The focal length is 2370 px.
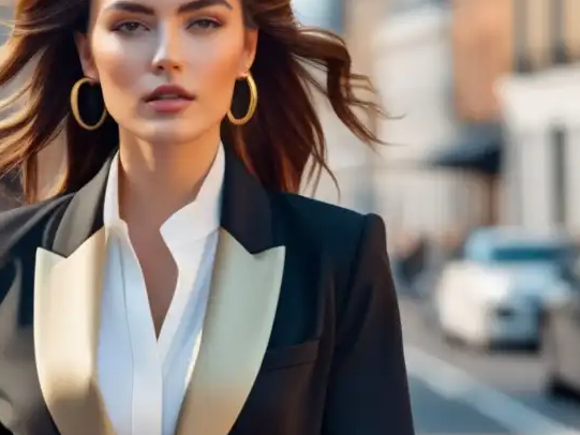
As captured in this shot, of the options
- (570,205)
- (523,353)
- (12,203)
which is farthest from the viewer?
(570,205)

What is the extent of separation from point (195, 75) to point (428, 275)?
63.1 metres

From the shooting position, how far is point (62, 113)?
130 inches

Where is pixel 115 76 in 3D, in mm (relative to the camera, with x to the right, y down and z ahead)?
(-221, -179, 3004)

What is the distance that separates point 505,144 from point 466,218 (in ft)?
42.3

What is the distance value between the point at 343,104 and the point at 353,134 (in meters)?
0.14

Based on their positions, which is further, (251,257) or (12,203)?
(12,203)

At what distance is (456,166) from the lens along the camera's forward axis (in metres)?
61.1

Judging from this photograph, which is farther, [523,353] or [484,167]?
[484,167]

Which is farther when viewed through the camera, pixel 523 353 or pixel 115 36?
pixel 523 353

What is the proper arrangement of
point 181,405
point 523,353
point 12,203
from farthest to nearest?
1. point 523,353
2. point 12,203
3. point 181,405

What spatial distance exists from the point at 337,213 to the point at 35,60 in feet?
1.75

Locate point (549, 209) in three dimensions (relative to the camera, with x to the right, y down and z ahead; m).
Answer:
(5.79, -0.18, 53.13)

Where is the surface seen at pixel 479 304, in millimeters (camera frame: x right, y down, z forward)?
(2156, 993, 27010)

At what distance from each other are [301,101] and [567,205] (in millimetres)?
49106

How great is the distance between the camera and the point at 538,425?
16689 millimetres

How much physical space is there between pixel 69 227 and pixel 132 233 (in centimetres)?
8

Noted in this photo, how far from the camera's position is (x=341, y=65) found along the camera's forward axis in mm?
3349

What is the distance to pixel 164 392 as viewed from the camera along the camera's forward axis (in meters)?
2.88

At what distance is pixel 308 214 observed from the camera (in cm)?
304

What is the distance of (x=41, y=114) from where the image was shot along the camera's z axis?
3278 mm

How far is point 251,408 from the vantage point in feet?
9.34

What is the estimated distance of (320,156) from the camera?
334 cm
